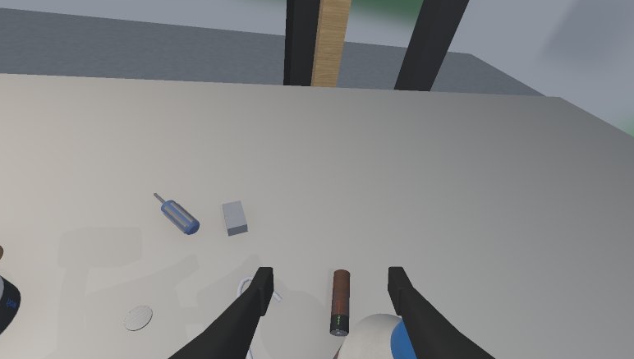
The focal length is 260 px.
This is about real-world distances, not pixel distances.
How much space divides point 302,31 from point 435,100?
73.9 centimetres

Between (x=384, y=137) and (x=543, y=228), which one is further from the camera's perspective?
(x=384, y=137)

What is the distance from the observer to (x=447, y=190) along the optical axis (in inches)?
19.72

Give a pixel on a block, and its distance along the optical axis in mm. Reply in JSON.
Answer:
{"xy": [235, 218], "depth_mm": 371}

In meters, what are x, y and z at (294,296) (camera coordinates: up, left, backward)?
(-0.142, 0.027, -0.318)

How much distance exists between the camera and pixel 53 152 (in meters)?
0.45

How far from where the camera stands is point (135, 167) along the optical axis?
442 millimetres

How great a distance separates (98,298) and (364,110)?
63.3 cm

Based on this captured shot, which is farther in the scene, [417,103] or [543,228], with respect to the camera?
[417,103]

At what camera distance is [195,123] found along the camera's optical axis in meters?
0.56

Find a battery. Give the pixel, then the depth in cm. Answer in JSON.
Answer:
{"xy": [340, 303], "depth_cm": 29.7}

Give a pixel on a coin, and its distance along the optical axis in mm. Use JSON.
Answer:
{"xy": [138, 318], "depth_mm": 283}

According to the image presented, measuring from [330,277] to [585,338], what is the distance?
33.7cm

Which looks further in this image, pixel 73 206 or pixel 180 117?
pixel 180 117

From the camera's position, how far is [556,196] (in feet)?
1.74

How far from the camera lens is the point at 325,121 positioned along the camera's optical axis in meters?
0.63

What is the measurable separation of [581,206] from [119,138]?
918mm

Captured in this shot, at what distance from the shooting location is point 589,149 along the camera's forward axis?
0.71 metres

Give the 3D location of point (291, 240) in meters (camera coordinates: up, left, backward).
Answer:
(-0.087, 0.035, -0.376)

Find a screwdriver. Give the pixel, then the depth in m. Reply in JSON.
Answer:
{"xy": [179, 216], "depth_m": 0.359}

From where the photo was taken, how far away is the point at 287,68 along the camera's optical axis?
55.19 inches
